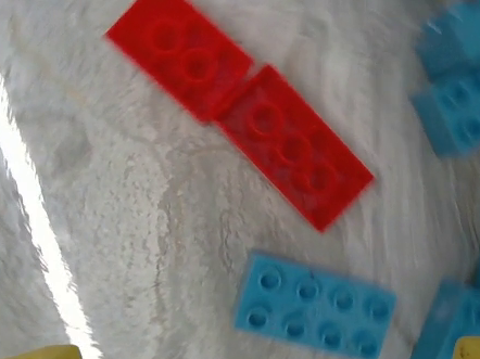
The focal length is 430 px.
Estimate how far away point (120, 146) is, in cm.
18.0
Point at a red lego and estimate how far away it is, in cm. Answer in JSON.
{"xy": [164, 34], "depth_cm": 16.0}
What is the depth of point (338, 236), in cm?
19.3
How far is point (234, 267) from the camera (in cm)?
18.8
